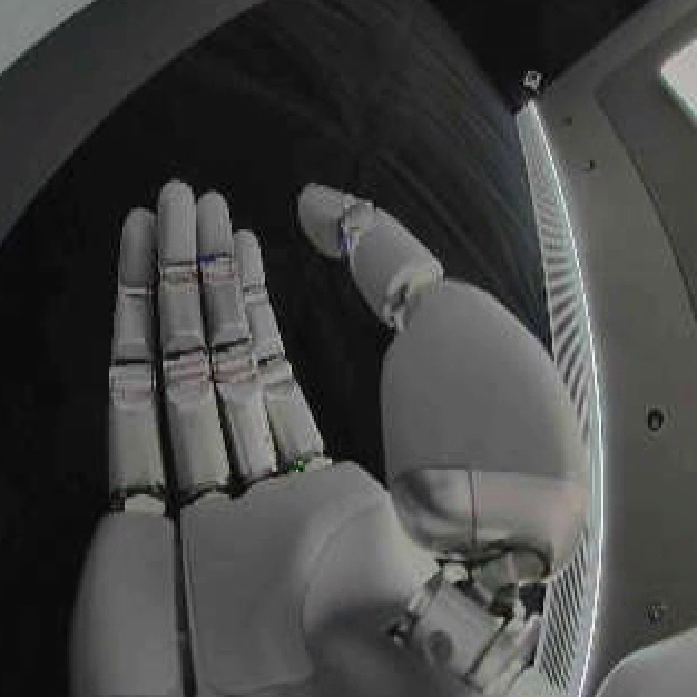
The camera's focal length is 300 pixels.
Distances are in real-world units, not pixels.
(1) I'd like to know the distance between the point at 548,288 and the point at 528,41. Roughly is fine. Say it as you would aloud.
Solution: two hundred five centimetres
(2) please estimate depth for the point at 528,41
Roughly is fine. Say it as you would aloud.
Solution: one hundred ninety-two centimetres
(3) How far is the point at 544,30 from me, looking through this camera? Roughly is fine. Say it as you would aloud.
Solution: one hundred seventy-seven centimetres
(4) The point at 123,43 is how far from the camera? Roughly is fine. Say it as you would aloud.
Solution: sixteen centimetres
(5) From this vantage point, how far off is the point at 560,114? Roughly is fine. Say it as you would aloud.
Solution: one hundred ninety-seven centimetres
(6) distance camera the point at 535,114
Roughly is fine. Say it as you would aloud.
Solution: two hundred thirty centimetres
(7) How far is the point at 551,201 from the point at 535,114? Roughly is fine. Say it as you would aloud.
Solution: one hundred thirteen centimetres
(8) Has the point at 548,288 got more than 90 centimetres of space between it and the camera? Answer yes or no.
Solution: yes
